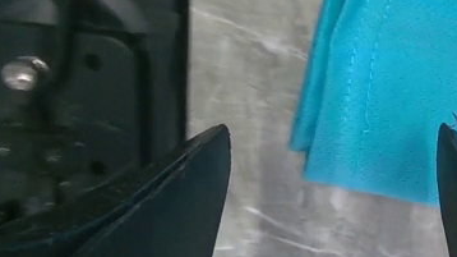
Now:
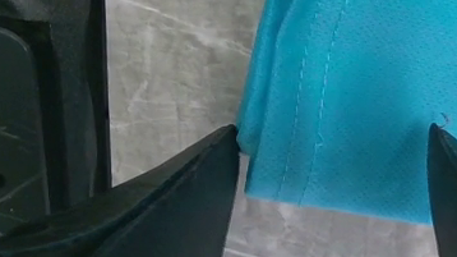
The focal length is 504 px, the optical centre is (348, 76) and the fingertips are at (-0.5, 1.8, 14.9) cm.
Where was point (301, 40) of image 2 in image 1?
[350, 40]
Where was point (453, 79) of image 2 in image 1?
out of view
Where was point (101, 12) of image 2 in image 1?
[187, 24]
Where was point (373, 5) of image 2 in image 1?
[409, 10]
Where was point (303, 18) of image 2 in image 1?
[351, 22]
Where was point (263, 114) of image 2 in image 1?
[319, 106]
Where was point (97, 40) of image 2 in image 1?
[183, 48]
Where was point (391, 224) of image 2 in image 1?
[433, 216]
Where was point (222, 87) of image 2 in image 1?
[284, 88]
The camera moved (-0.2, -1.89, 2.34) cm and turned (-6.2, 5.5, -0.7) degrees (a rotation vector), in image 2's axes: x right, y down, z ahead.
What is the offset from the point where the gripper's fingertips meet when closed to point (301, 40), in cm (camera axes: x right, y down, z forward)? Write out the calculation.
Same point in image 1: (350, 40)
Lens distortion: small
Without the rotation = (350, 40) rotated by (6.2, -5.5, 0.7) degrees = (302, -16)
Parallax in y = -16 − 40 = -56 px
Pixels from centre = -16 − 76 = -92 px
Depth = (focal length × move down − pixels from centre × move ahead) ÷ parallax = (504 × (-1.89) − (-92) × 2.34) ÷ (-56) = (-952.56 − (-215.28)) ÷ (-56) = -737.28 ÷ (-56) = 13.2 cm
Right of the camera = (x − centre x) × depth ÷ focal length = (301 − 348) × 13.2 ÷ 504 = -1.2 cm
Down from the camera = (y − centre y) × depth ÷ focal length = (40 − 76) × 13.2 ÷ 504 = -0.9 cm
From the fingertips = (right, down, depth) − fingertips = (-1.2, -0.9, 13.2) − (-0.5, 1.8, 14.9) = (-0.7, -2.7, -1.7) cm
If I closed now, would that point be between the fingertips? no
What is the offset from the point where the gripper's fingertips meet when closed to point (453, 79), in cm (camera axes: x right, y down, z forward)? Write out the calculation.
Same point in image 1: out of view, so can't triangulate
Depth ≈ 14.8 cm
Right of the camera = (x − centre x) × depth ÷ focal length = (453 − 348) × 14.8 ÷ 504 = 3.1 cm
Down from the camera = (y − centre y) × depth ÷ focal length = (79 − 76) × 14.8 ÷ 504 = 0.1 cm
From the fingertips = (right, down, depth) − fingertips = (3.1, 0.1, 14.8) − (-0.5, 1.8, 14.9) = (3.6, -1.7, -0.1) cm
If I closed now, would that point be between the fingertips? maybe
